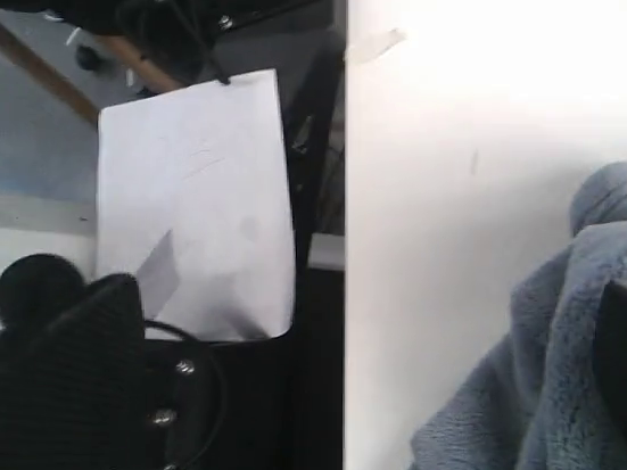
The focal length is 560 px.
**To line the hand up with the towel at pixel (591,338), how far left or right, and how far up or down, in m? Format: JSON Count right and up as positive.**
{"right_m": 0.048, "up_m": 0.000}

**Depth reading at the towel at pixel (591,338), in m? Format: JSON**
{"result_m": 0.123}

